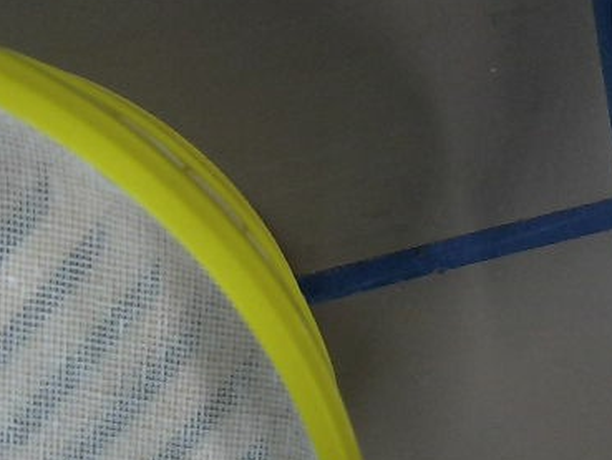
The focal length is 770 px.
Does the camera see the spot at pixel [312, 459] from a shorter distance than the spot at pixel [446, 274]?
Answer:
Yep
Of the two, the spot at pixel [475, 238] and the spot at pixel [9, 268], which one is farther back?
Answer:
The spot at pixel [475, 238]
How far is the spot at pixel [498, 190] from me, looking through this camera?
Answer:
24.9cm
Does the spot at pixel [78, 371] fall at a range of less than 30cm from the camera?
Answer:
Yep
